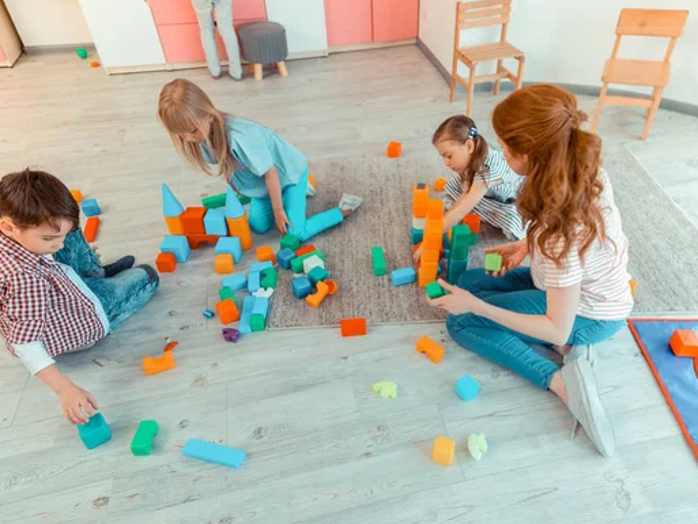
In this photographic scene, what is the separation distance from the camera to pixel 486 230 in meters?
2.34

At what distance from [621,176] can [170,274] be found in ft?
7.31

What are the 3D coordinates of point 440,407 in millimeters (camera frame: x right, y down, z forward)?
(292, 466, 1663)

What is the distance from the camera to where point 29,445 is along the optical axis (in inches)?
65.5

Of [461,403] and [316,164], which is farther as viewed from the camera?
[316,164]

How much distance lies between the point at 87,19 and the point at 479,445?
3.89m

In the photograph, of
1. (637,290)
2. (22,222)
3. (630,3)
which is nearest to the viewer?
(22,222)

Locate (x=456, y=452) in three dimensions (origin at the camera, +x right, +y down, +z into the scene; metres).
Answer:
(0.32, 0.57, 1.55)

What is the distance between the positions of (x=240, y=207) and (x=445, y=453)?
4.27ft

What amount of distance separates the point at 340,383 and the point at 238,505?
0.48 meters

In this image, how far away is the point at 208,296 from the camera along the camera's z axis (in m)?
2.12

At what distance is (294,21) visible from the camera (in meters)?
3.90

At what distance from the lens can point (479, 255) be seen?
2.22 metres

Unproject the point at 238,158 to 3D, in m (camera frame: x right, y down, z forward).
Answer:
(-0.44, -0.41, 2.10)

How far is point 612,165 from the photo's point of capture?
2.71 meters

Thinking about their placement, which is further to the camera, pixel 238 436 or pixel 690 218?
pixel 690 218

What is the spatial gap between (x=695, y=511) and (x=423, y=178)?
1809 mm

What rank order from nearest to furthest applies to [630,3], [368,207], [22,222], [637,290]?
1. [22,222]
2. [637,290]
3. [368,207]
4. [630,3]

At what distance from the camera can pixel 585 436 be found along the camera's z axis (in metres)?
1.56

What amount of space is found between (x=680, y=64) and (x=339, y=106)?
2089mm

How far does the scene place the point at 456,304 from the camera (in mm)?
1608

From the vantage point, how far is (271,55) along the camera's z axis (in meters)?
3.73
